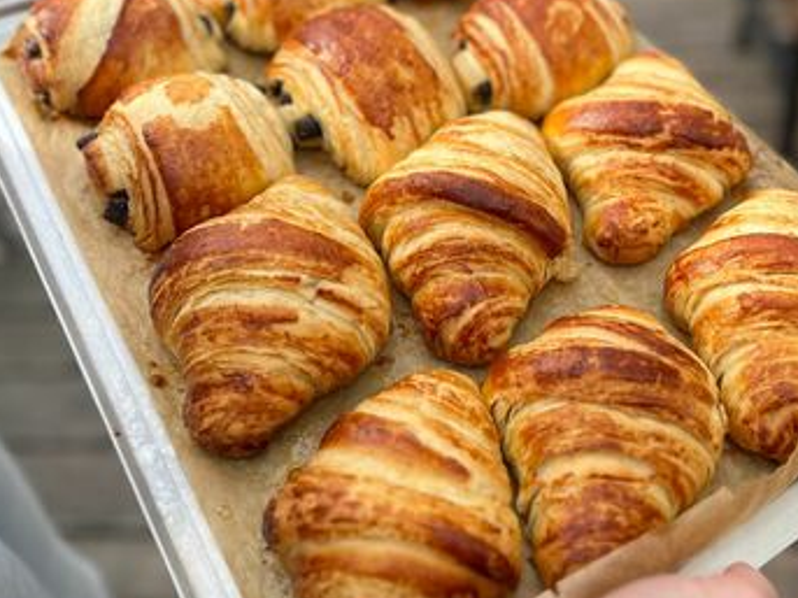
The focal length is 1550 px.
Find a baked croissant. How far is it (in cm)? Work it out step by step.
Position in the image: (268, 312)
Endpoints: (198, 443), (331, 196)
Size in pixels = √((331 − 198)² + (443 − 196)²) = 281 px
Actual size ≈ 12.4 cm
Distance = focal length × actual size / size in pixels = 1550 × 12.4 / 281 = 68.4 cm
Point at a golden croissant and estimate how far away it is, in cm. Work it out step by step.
Position in the image: (603, 433)
Endpoints: (559, 580), (631, 308)
Size in pixels = √((631 − 559)² + (580 − 308)²) = 281 px
Actual size ≈ 11.7 cm
Distance = focal length × actual size / size in pixels = 1550 × 11.7 / 281 = 64.5 cm
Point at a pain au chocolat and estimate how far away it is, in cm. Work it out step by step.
Position in the image: (110, 43)
Endpoints: (17, 61), (212, 22)
Size in pixels = √((212 − 17)² + (61 − 22)²) = 199 px
Actual size ≈ 10.4 cm
Distance = focal length × actual size / size in pixels = 1550 × 10.4 / 199 = 81.0 cm
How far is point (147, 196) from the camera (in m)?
0.741
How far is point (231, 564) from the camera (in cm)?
63.3
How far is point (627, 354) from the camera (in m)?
0.652
